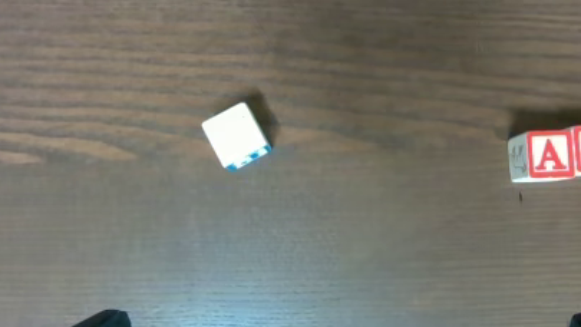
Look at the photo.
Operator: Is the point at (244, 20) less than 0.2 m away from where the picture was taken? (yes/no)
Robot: No
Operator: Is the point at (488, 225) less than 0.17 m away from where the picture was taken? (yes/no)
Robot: No
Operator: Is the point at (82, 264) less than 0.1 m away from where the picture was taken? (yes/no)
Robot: No
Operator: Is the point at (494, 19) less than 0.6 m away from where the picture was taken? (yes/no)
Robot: Yes
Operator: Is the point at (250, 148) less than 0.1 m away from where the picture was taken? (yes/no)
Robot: No
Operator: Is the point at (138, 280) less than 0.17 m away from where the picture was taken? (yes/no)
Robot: No
